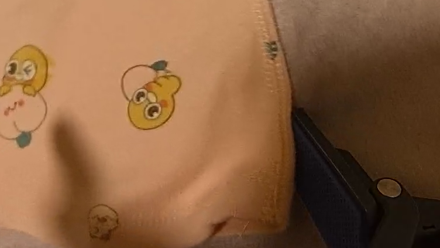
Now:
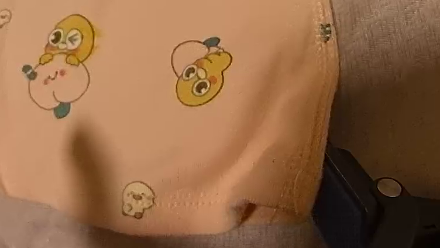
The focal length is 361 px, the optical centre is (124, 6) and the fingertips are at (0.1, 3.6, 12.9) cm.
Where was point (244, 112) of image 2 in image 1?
[198, 132]
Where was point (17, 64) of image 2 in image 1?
out of view
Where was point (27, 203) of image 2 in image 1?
[0, 230]
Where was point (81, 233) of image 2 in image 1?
out of view
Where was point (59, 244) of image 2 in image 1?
out of view
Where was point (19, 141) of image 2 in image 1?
out of view
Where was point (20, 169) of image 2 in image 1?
out of view
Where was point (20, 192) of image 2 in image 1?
out of view
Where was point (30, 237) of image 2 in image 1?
out of view
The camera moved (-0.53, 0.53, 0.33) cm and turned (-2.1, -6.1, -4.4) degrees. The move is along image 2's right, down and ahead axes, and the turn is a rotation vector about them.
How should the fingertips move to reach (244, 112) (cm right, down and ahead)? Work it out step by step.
In image 1: (198, 132)
Lens distortion: too large to triangulate
Depth ≈ 9.7 cm
Right of the camera ≈ 3.5 cm
Down from the camera ≈ 3.0 cm
Offset = (right, down, depth) − fingertips = (3.5, 3.0, 9.7) − (0.1, 3.6, 12.9) = (3.4, -0.6, -3.2) cm
Between the fingers? maybe
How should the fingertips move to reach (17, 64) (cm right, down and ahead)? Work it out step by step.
In image 1: out of view, so can't triangulate
Depth ≈ 17.4 cm
Right of the camera ≈ -5.4 cm
Down from the camera ≈ 2.9 cm
Offset = (right, down, depth) − fingertips = (-5.4, 2.9, 17.4) − (0.1, 3.6, 12.9) = (-5.5, -0.7, 4.5) cm
Between the fingers? no
